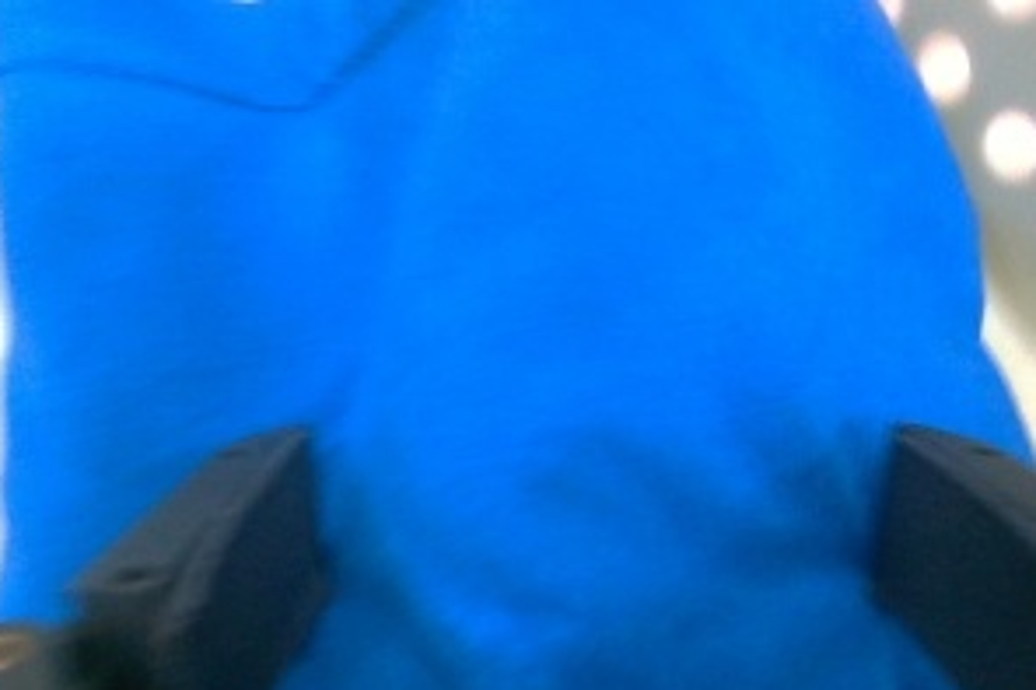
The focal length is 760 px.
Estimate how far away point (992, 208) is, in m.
0.11
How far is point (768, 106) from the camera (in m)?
0.09
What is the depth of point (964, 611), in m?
0.07
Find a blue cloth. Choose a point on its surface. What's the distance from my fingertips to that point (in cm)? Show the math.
Where the fingertips would meet: pixel (590, 471), depth ≈ 11.4 cm
Blue cloth: pixel (544, 239), depth ≈ 8.7 cm
Ahead = object depth - fingertip depth = 8.7 - 11.4 = -2.7 cm
Right of the fingertips ≈ -0.7 cm
Down from the fingertips ≈ -2.8 cm
Total distance = sqrt(ahead^2 + right^2 + down^2) = sqrt((-2.7)^2 + (-0.7)^2 + (-2.8)^2) = 4.0 cm
